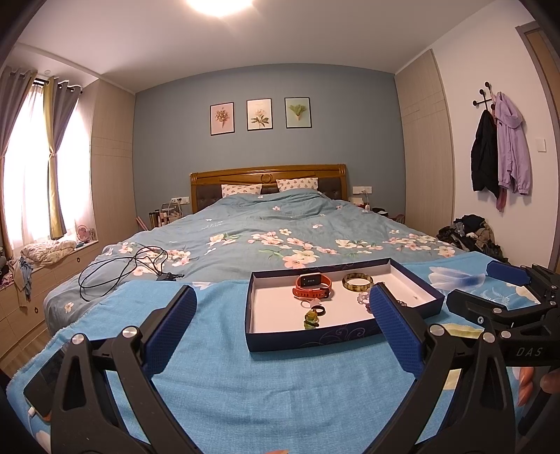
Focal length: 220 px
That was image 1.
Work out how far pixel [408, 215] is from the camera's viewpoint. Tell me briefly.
245 cm, roughly.
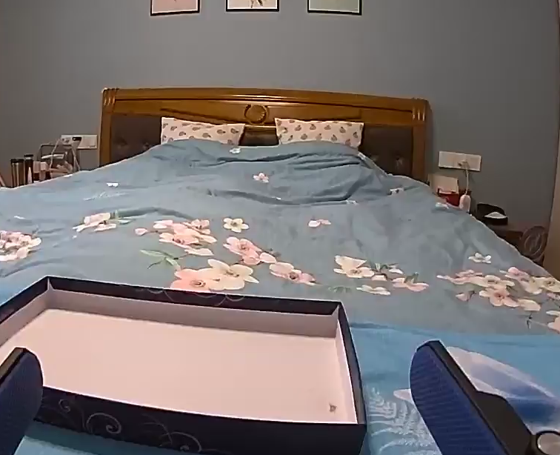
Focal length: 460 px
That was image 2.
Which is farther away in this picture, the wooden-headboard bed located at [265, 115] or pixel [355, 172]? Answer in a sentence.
The wooden-headboard bed located at [265, 115] lies farther out.
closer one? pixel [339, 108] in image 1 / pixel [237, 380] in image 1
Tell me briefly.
Going with pixel [237, 380] in image 1.
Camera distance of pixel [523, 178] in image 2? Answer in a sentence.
It's roughly 236 cm from the lens.
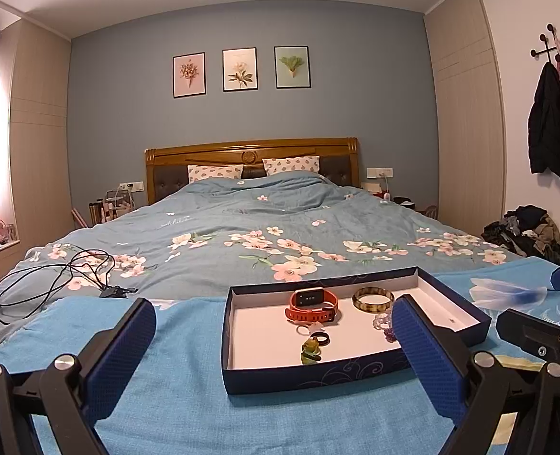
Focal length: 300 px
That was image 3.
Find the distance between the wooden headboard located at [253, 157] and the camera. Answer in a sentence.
The camera is 231 cm from the wooden headboard located at [253, 157].
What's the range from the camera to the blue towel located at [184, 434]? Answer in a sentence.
It's about 19 cm away.
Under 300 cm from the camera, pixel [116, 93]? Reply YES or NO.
YES.
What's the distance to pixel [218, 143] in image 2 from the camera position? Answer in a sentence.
Its depth is about 220 cm.
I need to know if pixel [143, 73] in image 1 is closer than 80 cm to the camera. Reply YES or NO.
NO.
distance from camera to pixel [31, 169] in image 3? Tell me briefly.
Looks like 179 cm.
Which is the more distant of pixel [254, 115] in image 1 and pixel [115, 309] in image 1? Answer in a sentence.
It would be pixel [254, 115] in image 1.
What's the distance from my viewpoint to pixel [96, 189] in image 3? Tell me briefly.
Maybe 240 cm.
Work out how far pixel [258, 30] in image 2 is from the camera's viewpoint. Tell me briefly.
Roughly 232 cm from the viewpoint.
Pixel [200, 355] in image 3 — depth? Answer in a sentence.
I'd say 30 cm.
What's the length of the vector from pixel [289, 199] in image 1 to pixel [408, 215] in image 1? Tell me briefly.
Somewhere around 162 cm.
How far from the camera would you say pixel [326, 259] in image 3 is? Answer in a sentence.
It's about 78 cm away.
